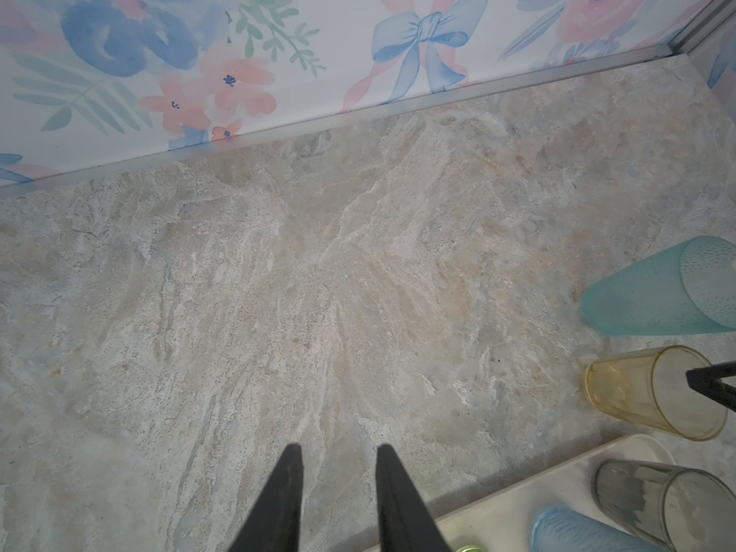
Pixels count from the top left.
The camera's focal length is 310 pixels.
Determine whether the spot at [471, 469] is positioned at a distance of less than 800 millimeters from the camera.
Yes
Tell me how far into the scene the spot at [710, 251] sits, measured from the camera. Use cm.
30.6 centimeters
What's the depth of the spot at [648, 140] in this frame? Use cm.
49.7 centimeters
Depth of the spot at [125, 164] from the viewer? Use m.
0.351 meters
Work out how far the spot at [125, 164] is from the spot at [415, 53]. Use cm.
38.3 centimeters
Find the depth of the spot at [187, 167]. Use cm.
36.3 centimeters
